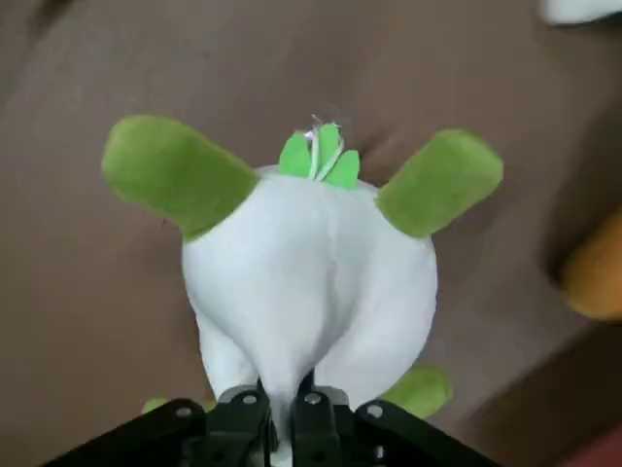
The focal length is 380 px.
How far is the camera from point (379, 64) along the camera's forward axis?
9.39 inches

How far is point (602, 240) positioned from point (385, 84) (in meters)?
0.16

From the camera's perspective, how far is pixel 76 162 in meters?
0.26

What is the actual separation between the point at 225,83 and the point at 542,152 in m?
0.21

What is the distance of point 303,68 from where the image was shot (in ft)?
0.79

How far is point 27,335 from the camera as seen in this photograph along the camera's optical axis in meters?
0.29

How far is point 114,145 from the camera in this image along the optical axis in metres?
0.11

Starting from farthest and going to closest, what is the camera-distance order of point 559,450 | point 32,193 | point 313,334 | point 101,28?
point 559,450
point 32,193
point 101,28
point 313,334

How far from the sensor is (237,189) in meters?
0.14

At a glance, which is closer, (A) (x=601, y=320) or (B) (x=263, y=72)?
(B) (x=263, y=72)

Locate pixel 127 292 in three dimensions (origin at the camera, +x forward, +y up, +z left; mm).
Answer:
(280, -43, 138)

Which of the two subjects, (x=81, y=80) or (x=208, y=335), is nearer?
(x=208, y=335)

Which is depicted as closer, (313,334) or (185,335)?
(313,334)

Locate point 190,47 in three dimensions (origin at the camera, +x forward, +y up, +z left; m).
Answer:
(0.238, 0.120, 0.078)

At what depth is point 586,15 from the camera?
202mm

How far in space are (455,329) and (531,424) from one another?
103mm

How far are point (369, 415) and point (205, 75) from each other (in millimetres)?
223

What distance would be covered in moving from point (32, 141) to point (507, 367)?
0.38 metres

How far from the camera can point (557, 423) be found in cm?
29.1

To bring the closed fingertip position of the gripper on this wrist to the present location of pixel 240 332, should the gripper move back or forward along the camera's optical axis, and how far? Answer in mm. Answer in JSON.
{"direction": "back", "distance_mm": 26}

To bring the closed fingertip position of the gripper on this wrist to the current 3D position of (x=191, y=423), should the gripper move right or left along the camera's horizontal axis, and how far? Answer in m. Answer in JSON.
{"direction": "left", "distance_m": 0.025}

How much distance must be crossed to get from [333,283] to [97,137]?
8.16 inches

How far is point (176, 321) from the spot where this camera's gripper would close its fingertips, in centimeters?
16.0

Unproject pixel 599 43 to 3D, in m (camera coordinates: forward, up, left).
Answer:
(0.232, 0.119, -0.177)

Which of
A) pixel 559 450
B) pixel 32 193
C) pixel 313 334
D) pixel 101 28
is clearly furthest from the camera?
pixel 559 450

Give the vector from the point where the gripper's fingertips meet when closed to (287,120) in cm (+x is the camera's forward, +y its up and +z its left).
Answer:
(9.2, 13.0, 0.8)

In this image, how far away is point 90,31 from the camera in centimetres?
23.7
